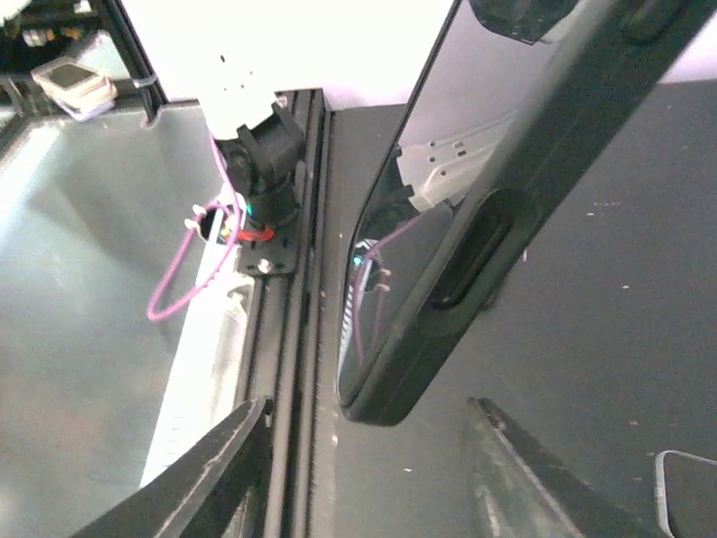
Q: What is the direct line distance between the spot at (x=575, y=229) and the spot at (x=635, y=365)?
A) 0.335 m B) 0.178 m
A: B
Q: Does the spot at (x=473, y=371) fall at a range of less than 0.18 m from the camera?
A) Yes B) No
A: B
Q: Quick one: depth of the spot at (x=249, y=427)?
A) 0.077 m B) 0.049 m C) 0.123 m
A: A
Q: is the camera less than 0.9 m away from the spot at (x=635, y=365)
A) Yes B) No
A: A
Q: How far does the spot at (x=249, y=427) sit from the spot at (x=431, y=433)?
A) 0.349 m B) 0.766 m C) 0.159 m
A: A
